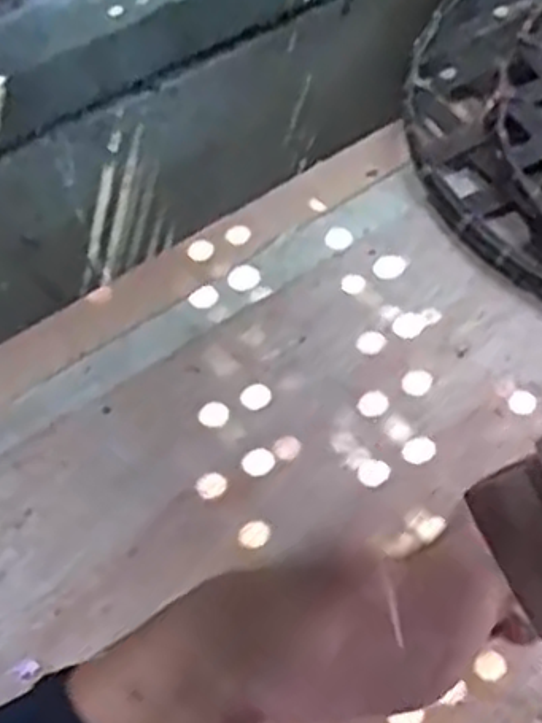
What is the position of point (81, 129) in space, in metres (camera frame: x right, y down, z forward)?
(-0.154, -0.183, 0.858)

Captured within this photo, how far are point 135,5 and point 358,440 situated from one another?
0.467 meters

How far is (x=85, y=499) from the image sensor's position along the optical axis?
0.498m

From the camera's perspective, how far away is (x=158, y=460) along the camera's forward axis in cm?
51.0

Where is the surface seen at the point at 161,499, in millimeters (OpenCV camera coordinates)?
(-56, 72, 497)

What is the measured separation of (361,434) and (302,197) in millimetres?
168

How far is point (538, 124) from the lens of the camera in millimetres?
607

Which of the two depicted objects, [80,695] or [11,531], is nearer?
[80,695]

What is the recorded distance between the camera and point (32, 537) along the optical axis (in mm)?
488

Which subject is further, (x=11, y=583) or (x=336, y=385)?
(x=336, y=385)

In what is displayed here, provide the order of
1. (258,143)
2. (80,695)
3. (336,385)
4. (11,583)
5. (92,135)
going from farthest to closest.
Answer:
(258,143) > (92,135) > (336,385) > (11,583) > (80,695)

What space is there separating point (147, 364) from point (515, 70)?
29.8cm

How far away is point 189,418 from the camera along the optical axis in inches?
20.58

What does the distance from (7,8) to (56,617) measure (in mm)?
543

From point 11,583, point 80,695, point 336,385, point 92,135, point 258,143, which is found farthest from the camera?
point 258,143

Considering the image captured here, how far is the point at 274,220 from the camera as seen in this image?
1.969 ft

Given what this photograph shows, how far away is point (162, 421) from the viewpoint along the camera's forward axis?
521 millimetres

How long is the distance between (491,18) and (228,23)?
275mm

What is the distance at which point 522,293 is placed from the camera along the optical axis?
552mm

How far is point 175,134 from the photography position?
36.14 inches

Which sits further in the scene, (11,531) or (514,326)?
(514,326)

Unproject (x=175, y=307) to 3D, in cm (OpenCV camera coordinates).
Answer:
(-5.3, -2.7, 56.4)

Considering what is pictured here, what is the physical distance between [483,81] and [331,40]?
33.4 cm
